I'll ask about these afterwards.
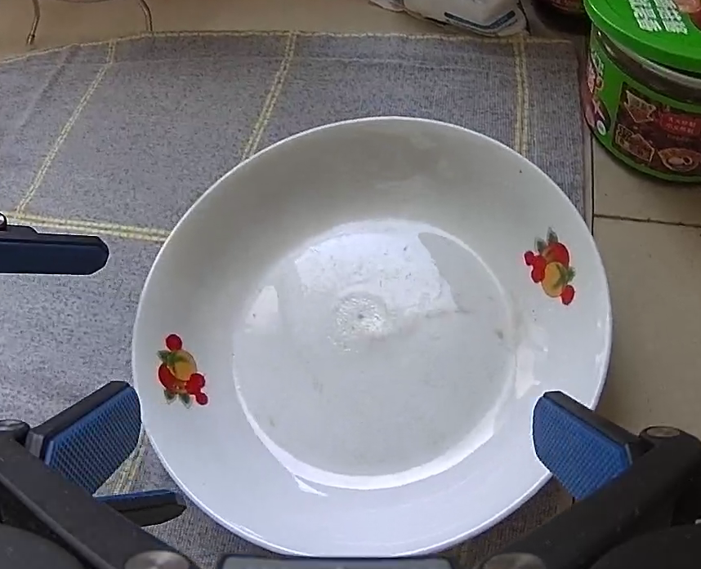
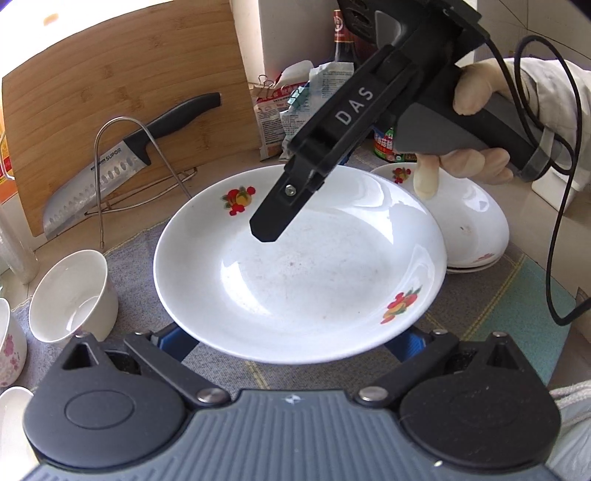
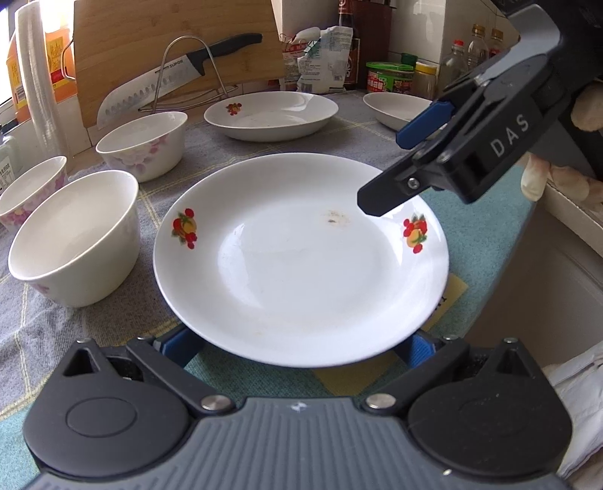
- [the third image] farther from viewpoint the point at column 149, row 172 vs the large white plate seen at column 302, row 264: the point at column 149, row 172
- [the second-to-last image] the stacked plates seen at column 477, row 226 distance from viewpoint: 28.3 centimeters
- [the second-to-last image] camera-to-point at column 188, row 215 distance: 17.9 centimeters
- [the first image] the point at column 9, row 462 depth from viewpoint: 7.5 centimeters
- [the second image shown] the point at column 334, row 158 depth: 9.7 centimeters
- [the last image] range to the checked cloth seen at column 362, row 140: 33.7 centimeters
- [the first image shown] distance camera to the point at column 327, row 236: 26.8 centimeters
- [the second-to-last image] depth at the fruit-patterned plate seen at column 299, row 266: 17.3 centimeters
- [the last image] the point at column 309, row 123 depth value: 28.8 centimeters
